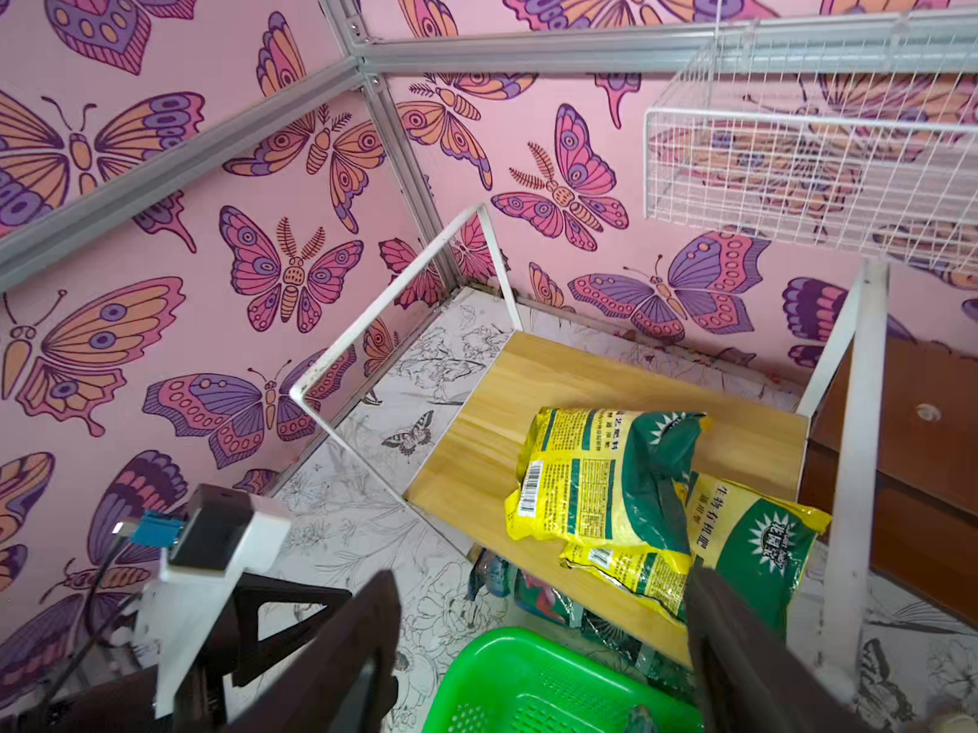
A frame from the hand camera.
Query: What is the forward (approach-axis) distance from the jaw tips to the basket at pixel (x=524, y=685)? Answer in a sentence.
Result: The approach depth from the fingertips to the basket at pixel (x=524, y=685) is about 17.4 cm.
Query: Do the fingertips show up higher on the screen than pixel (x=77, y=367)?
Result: No.
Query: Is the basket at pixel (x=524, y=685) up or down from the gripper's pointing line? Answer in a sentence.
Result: In the end effector's frame, pointing straight at the basket at pixel (x=524, y=685) requires the gripper to move down.
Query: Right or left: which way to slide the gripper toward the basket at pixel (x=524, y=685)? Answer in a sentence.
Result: Relative to the gripper, the basket at pixel (x=524, y=685) is on the left.
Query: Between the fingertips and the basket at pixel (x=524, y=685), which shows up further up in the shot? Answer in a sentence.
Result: The fingertips are further up in the shot.
